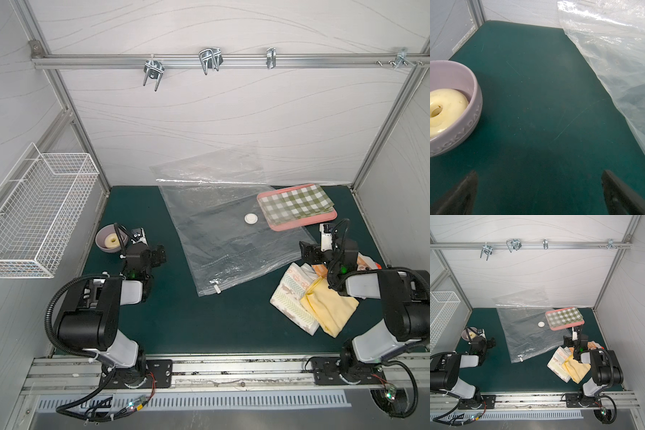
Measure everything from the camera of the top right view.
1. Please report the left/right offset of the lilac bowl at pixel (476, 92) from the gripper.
Left: 7.4 cm
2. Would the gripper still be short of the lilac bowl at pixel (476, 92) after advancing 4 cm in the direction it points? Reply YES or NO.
YES
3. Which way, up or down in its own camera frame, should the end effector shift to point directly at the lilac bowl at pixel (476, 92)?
Up
